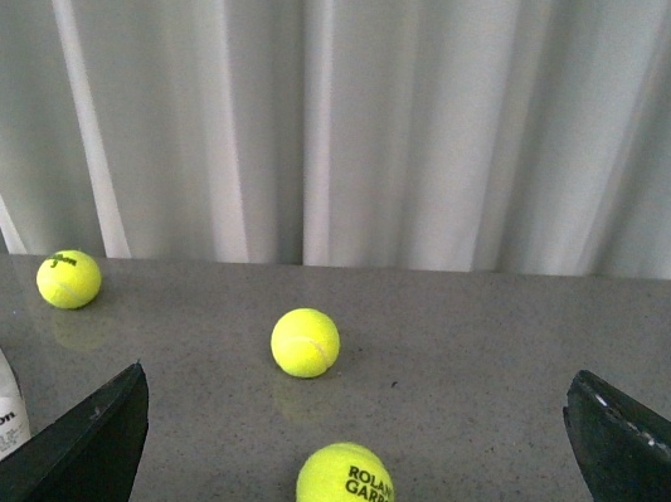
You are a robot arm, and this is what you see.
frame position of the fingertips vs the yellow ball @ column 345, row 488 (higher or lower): higher
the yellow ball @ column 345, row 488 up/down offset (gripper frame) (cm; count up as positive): -20.9
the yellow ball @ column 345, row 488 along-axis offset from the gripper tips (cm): 12.8
